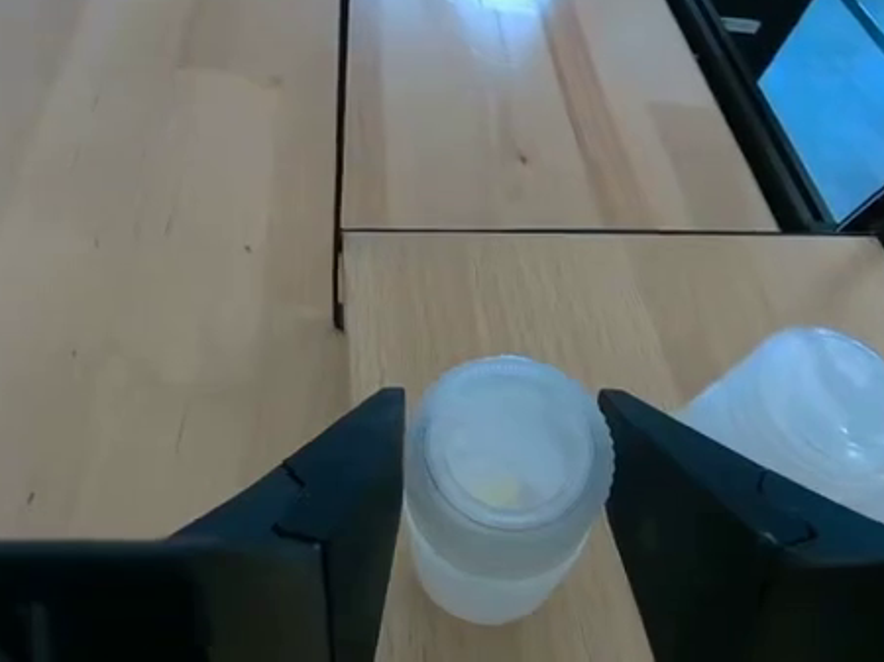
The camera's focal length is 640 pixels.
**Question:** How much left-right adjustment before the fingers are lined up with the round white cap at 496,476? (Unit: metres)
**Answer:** left: 0.002

